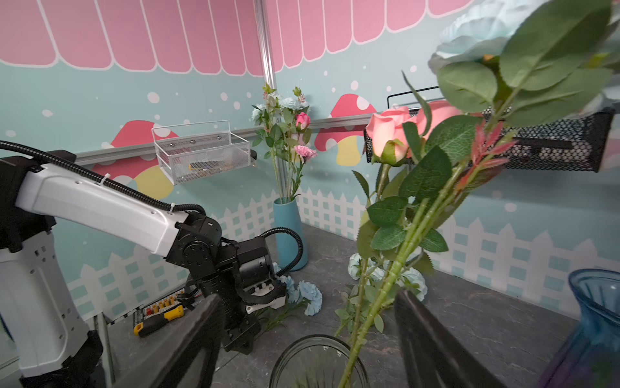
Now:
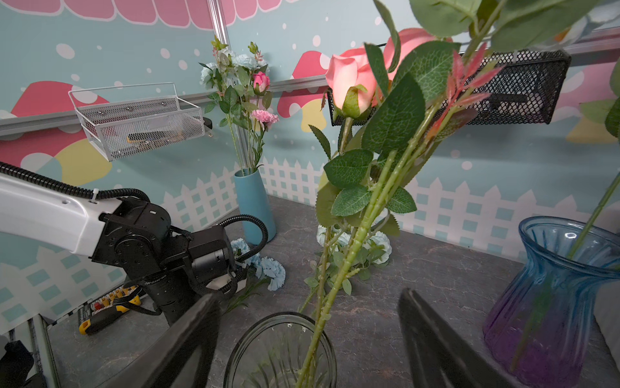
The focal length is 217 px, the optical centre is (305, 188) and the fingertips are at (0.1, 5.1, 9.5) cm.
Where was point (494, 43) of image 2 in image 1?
[510, 120]
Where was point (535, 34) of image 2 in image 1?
[545, 116]
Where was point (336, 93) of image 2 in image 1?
[375, 144]
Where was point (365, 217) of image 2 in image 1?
[400, 253]
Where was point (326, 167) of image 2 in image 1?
[368, 209]
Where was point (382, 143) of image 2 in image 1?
[416, 192]
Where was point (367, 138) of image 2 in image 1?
[403, 188]
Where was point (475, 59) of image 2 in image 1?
[495, 131]
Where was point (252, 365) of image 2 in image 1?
[291, 382]
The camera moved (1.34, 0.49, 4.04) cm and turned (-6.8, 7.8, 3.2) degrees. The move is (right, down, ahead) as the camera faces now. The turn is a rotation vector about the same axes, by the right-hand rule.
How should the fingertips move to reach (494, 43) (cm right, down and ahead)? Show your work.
In image 1: (510, 120)
Lens distortion: small, but non-square pixels can throw off triangulation
Estimated depth ≈ 11.7 cm
Right of the camera ≈ 10.3 cm
Down from the camera ≈ -7.3 cm
Offset = (right, down, depth) - fingertips = (10.3, -7.3, 11.7) - (0.1, 5.1, 9.5) = (10.2, -12.4, 2.2) cm
Is that point where the fingertips would close? no
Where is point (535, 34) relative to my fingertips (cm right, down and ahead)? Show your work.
In image 1: (545, 116)
Lens distortion: small, but non-square pixels can throw off triangulation
Estimated depth ≈ 10.9 cm
Right of the camera ≈ 11.6 cm
Down from the camera ≈ -7.2 cm
Offset = (right, down, depth) - fingertips = (11.6, -7.2, 10.9) - (0.1, 5.1, 9.5) = (11.5, -12.3, 1.4) cm
Is that point where the fingertips would close? no
